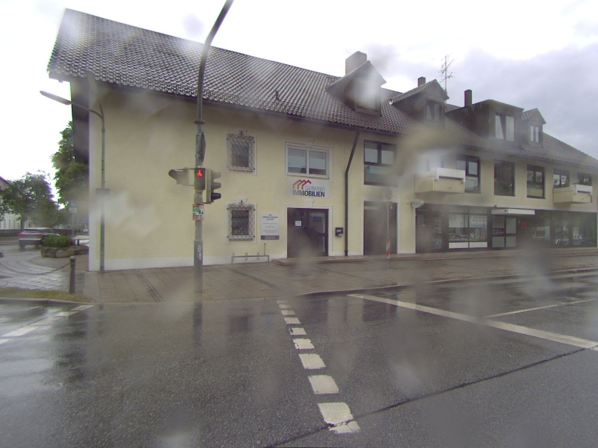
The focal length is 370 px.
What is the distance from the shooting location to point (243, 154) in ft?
51.6

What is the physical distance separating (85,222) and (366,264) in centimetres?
1004

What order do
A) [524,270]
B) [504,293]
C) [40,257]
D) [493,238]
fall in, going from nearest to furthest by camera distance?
[504,293] → [524,270] → [40,257] → [493,238]

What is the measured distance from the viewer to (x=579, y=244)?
1028 inches

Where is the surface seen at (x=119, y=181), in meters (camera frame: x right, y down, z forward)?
(-6.29, -1.43, 13.02)

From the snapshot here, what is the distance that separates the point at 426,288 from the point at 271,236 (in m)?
7.41

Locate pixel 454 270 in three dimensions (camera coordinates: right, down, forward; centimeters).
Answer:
(568, 162, 1334)

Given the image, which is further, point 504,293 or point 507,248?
point 507,248

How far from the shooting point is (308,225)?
19.2m

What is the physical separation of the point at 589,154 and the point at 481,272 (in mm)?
25891

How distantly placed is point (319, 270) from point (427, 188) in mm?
9352

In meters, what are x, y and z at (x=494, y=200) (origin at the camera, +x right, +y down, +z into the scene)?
(12.39, -1.41, 23.16)

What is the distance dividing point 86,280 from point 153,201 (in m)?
3.98

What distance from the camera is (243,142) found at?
15.8 meters

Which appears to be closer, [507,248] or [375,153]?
[375,153]

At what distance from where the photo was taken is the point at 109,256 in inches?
505

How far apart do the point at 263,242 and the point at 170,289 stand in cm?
409

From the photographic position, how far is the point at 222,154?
582 inches

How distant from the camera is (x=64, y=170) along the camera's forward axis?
28285mm

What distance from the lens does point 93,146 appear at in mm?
12642

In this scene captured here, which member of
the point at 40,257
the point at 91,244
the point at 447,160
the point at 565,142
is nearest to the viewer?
the point at 91,244

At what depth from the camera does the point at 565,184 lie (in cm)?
2526

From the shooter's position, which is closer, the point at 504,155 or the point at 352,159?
the point at 352,159
